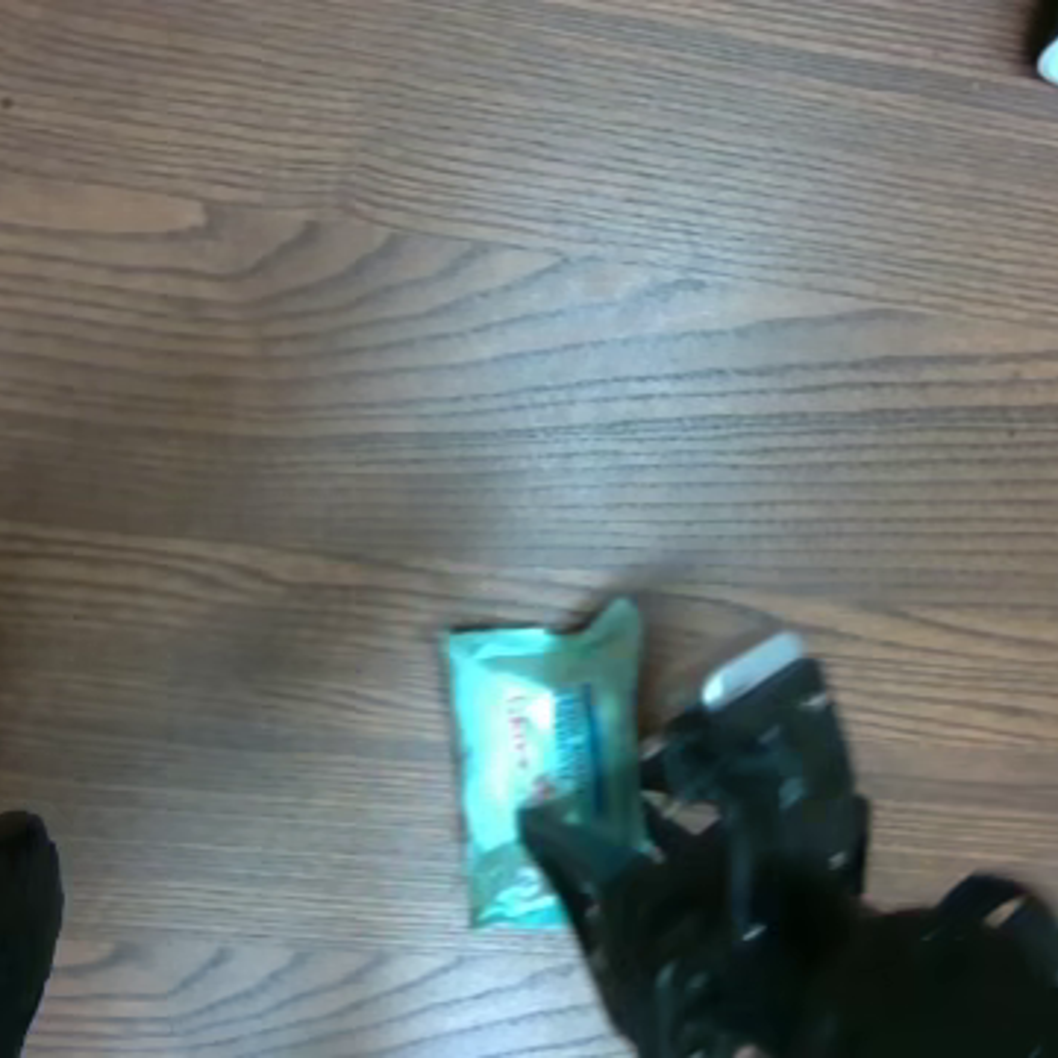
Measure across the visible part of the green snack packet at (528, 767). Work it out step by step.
Physical span ~ 6.7 cm
Edge pixels: (464, 773), (637, 758)
Apparent span = sqrt((637 - 464)**2 + (773 - 758)**2) = 174 px
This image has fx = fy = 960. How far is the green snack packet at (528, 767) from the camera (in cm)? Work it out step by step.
Depth = focal length * physical span / apparent span = 960 * 6.7 / 174 = 37.0 cm
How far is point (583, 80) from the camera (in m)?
0.355
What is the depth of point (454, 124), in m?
0.351
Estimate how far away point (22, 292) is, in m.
0.338
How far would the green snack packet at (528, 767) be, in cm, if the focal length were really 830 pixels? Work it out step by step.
Depth = focal length * physical span / apparent span = 830 * 6.7 / 174 = 32.0 cm
